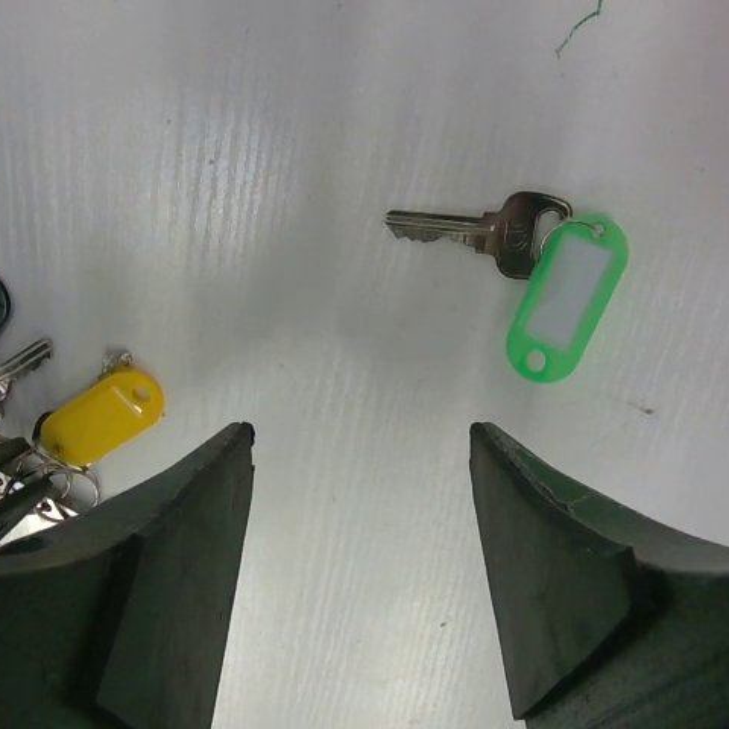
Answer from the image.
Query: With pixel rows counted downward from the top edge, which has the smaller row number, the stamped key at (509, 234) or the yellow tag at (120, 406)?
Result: The stamped key
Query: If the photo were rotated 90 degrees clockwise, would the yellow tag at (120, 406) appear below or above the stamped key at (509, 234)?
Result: Above
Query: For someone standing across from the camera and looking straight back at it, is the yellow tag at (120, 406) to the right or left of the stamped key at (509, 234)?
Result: Right
